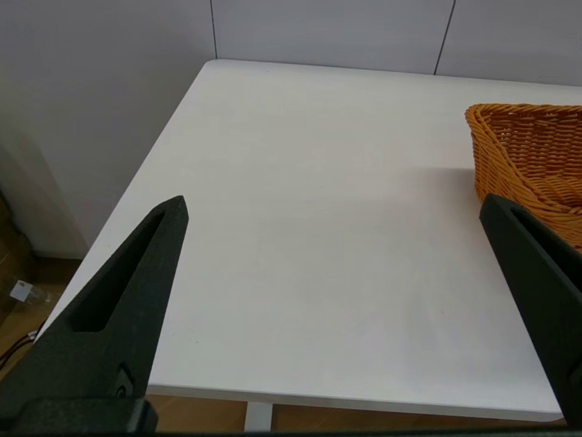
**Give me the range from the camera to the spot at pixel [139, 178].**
Depth: 449mm.

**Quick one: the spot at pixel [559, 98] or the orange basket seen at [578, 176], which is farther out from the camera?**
The spot at pixel [559, 98] is more distant.

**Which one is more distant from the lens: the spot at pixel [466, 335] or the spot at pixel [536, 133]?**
The more distant is the spot at pixel [536, 133].

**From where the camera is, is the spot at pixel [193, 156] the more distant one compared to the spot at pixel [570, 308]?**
yep

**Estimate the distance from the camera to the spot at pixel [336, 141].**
It's about 524mm away.

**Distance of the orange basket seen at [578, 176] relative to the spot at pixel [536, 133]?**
Straight line: 88mm.

